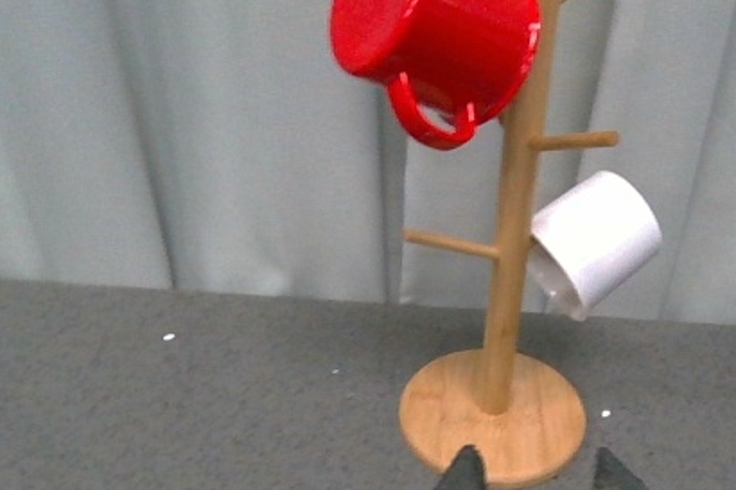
If the right half of the photo were blacked out, could you still see the wooden mug tree?
A) no
B) yes
A
Towing the wooden mug tree and the red mug away from the lens together, is the wooden mug tree the trailing one?
A) yes
B) no
B
If this picture were projected onto a screen, which side would the cup be on for the audience in front: right or left?
A) left
B) right
B
Suppose the lens is sharp at the distance of the red mug. Is the wooden mug tree blurry from being behind the focus or in front of the focus?
A) behind the focus
B) in front of the focus
A
In pixel coordinates, is x of the red mug minus x of the cup negative or positive?
A) positive
B) negative
B
